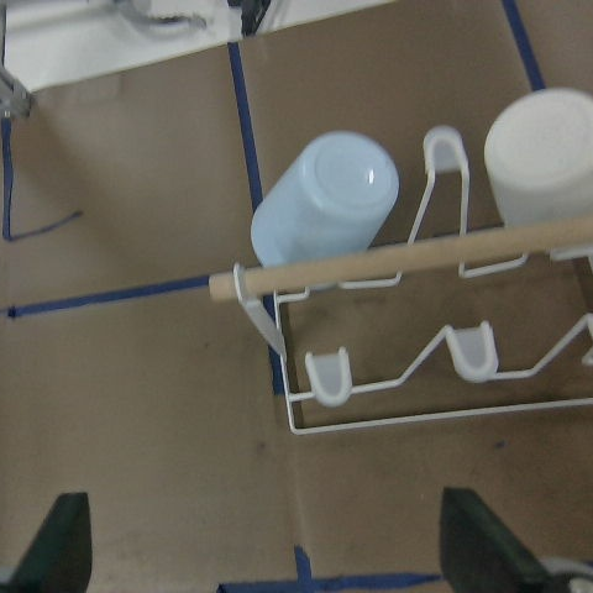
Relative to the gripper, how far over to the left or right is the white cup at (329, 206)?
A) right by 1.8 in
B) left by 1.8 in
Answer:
A) right by 1.8 in
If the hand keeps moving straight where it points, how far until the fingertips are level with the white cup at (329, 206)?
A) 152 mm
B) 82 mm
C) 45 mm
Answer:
A) 152 mm
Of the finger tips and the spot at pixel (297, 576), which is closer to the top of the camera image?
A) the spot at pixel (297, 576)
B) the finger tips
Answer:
B) the finger tips
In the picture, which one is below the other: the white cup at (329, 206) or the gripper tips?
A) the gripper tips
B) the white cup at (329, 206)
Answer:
A) the gripper tips
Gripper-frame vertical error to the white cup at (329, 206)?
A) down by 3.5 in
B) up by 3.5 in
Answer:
B) up by 3.5 in
